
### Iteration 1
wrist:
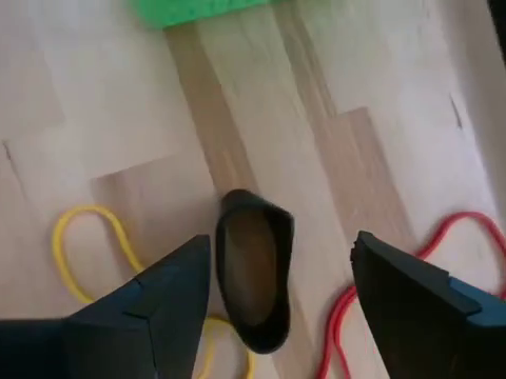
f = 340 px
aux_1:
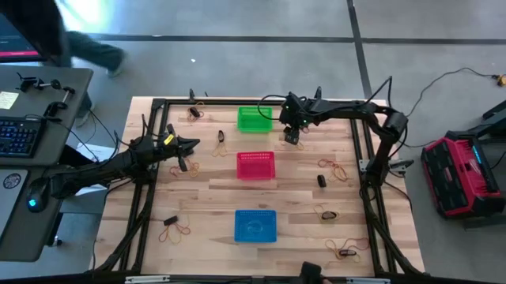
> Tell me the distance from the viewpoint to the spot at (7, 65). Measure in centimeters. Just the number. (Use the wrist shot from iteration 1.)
12.0
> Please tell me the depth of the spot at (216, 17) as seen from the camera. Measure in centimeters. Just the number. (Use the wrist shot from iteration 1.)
13.1

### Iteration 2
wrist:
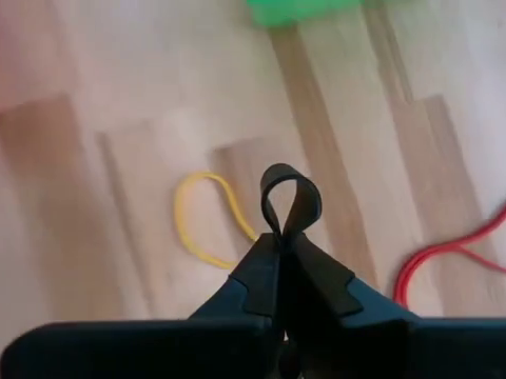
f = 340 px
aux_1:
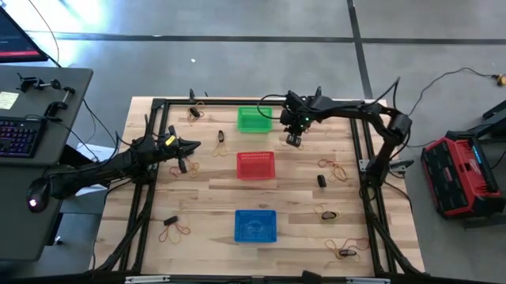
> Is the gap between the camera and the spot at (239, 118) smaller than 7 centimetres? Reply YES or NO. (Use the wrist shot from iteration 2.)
NO
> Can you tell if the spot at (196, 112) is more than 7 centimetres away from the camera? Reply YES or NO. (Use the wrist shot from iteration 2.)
YES
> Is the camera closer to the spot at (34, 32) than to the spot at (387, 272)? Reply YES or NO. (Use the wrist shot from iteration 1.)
NO
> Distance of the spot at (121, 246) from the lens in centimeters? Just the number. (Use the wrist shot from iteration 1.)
12.7
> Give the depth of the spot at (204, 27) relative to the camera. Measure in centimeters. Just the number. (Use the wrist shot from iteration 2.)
15.5
